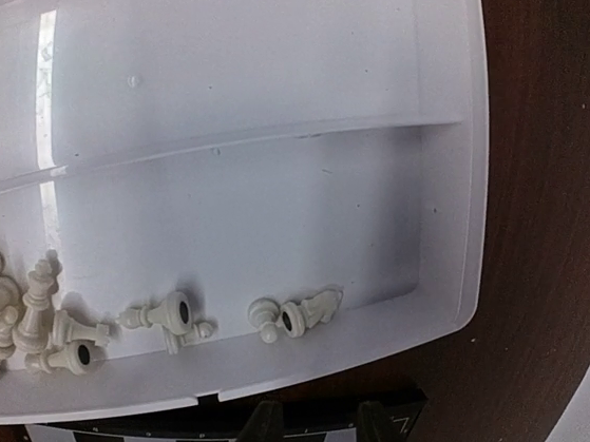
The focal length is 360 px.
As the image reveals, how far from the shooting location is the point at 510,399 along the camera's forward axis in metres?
0.292

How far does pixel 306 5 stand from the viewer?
0.444ft

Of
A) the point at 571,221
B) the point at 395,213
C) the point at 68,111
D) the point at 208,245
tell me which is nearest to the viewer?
the point at 68,111

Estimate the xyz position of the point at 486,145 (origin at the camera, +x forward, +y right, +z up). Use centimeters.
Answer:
(13.7, 8.2, 3.3)

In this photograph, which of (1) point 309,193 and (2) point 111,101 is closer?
(2) point 111,101

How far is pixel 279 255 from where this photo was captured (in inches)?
6.63

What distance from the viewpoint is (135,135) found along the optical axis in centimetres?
13.5

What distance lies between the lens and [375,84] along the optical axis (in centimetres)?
15.4

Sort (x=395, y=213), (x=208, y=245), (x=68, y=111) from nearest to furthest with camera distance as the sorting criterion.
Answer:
(x=68, y=111)
(x=208, y=245)
(x=395, y=213)

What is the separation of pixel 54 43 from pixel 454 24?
0.167 m

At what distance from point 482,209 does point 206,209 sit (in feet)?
0.404

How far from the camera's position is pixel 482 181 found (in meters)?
0.142

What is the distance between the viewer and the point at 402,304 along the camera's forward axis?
0.188 m

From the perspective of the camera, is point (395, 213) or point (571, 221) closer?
point (395, 213)

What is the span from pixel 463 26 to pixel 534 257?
0.618ft

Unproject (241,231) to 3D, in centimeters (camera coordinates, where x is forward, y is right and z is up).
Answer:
(16.0, -2.4, -0.5)

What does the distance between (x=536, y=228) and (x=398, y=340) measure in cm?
14.8

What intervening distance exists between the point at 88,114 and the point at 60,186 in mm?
33

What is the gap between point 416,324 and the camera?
16.8cm

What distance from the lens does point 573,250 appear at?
0.243 metres

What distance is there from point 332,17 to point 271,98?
4.6 centimetres

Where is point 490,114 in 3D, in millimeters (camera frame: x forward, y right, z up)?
(179, 111, 62)

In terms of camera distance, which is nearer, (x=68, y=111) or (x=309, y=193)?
(x=68, y=111)
